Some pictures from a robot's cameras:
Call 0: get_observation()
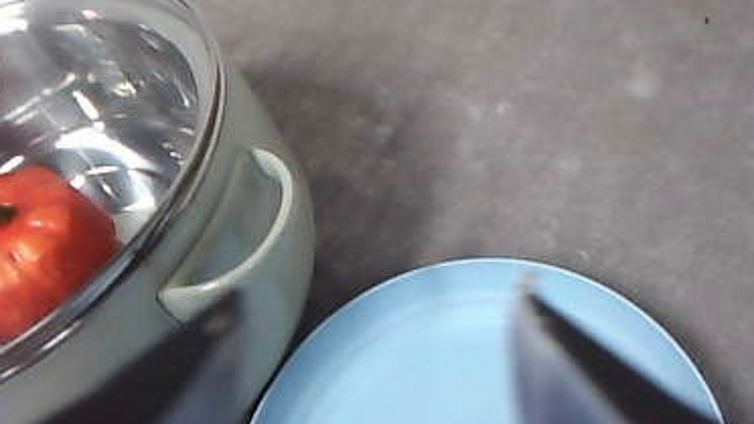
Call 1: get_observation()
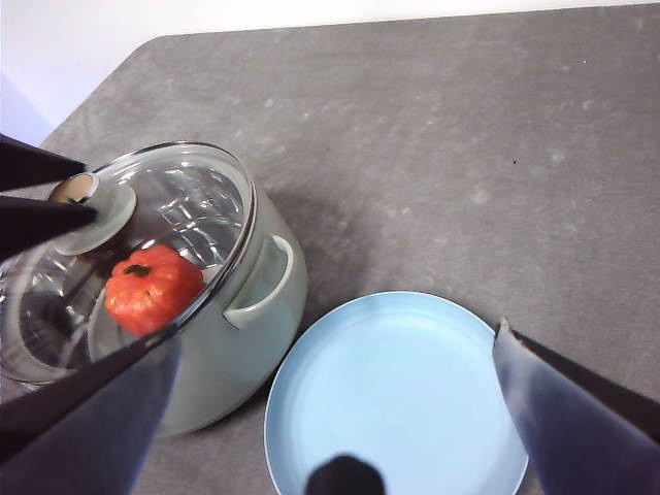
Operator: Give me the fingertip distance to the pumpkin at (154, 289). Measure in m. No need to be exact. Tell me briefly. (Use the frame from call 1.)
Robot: 0.29 m in a straight line.
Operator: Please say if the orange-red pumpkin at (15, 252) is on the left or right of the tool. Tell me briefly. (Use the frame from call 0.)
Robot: From what I can see, left.
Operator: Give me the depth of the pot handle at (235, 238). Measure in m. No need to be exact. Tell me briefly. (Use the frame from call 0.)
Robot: The camera is 0.36 m from the pot handle at (235, 238).
